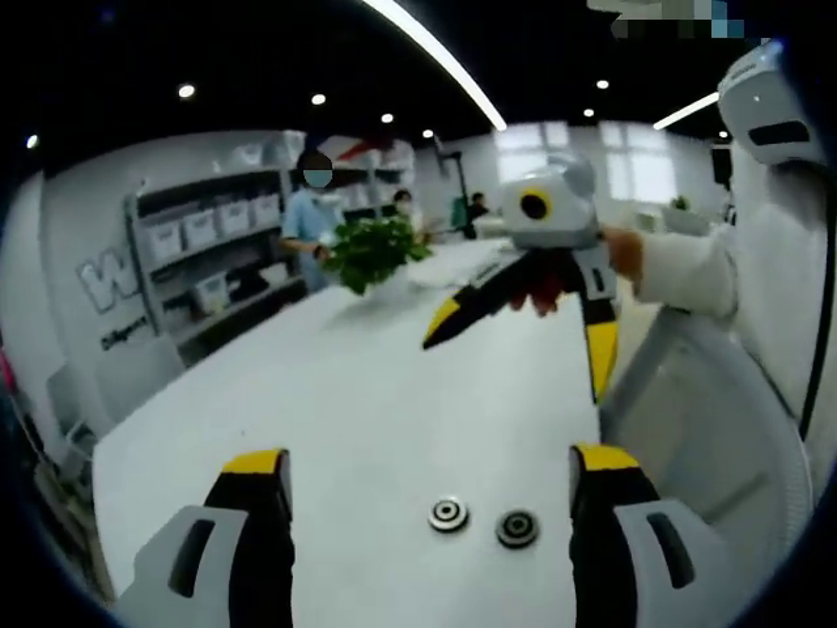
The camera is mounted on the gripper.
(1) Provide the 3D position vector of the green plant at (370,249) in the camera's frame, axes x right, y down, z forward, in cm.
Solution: (-16.2, -22.1, 82.6)
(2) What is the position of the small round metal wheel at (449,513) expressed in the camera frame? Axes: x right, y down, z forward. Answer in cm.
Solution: (2.7, 20.4, 24.3)
